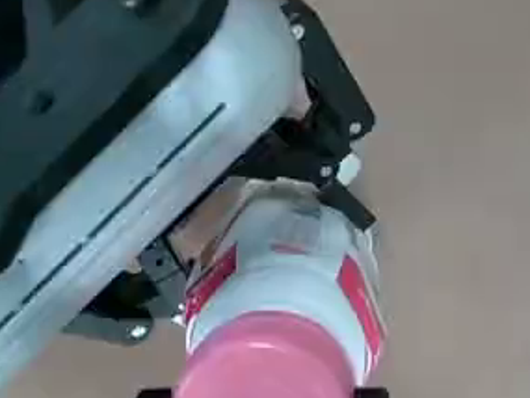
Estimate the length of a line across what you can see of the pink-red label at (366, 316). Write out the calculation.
True size ≈ 2.5 cm
Opposite edges: (344, 262), (380, 350)
Size in pixels = √((380 - 344)² + (350 - 262)²) = 95 px
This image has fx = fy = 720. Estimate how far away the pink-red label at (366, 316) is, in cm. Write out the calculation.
Depth = focal length · true size / size in pixels = 720 · 2.5 / 95 = 18.9 cm
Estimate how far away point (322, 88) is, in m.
0.232
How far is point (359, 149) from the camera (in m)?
0.344
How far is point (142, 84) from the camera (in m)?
0.111
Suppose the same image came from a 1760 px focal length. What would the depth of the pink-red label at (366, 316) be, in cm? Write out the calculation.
Depth = focal length · true size / size in pixels = 1760 · 2.5 / 95 = 46.3 cm
